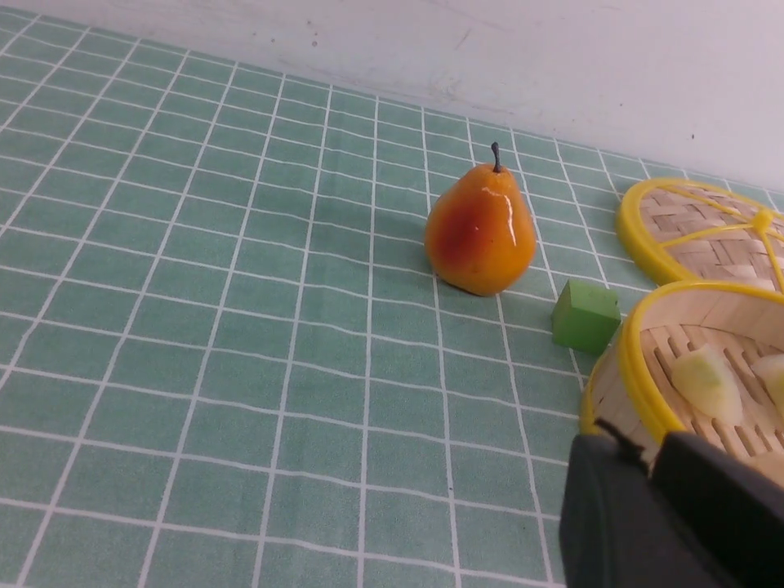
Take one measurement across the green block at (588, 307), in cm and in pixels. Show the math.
Actual size ≈ 4.6 cm
Opposite edges: (577, 349), (595, 284)
Apparent size = √((595 - 577)² + (349 - 284)²) = 67 px
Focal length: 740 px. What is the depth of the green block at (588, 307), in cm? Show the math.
Depth = focal length × actual size / apparent size = 740 × 4.6 / 67 = 50.8 cm
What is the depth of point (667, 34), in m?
0.688
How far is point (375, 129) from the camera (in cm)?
68.8
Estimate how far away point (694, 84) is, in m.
0.719
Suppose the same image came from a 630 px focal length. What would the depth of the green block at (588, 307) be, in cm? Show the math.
Depth = focal length × actual size / apparent size = 630 × 4.6 / 67 = 43.3 cm
